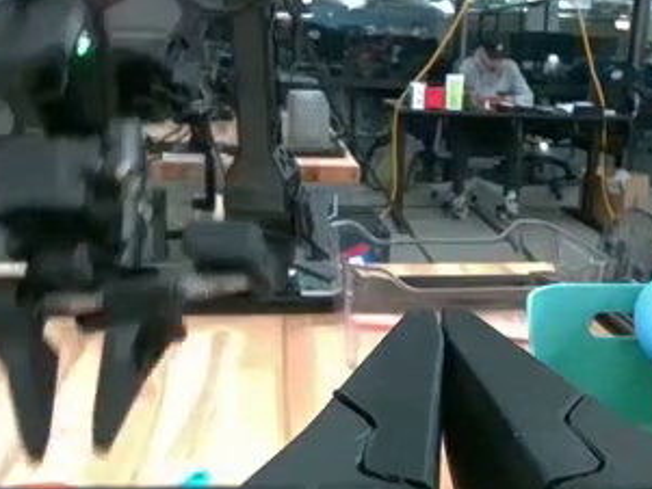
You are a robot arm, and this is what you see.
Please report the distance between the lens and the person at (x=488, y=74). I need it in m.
I'd say 4.329 m.
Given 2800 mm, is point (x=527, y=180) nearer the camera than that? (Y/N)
N
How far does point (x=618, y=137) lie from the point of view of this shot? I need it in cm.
It's about 462.9 cm away.
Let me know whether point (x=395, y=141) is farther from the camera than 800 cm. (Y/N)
N
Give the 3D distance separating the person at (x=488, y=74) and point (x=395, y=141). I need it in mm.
Around 717 mm.
